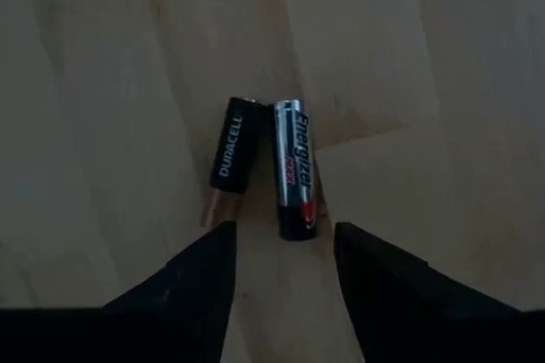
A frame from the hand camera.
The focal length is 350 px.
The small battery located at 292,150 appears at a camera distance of eleven centimetres.
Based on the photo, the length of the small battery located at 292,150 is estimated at five centimetres.
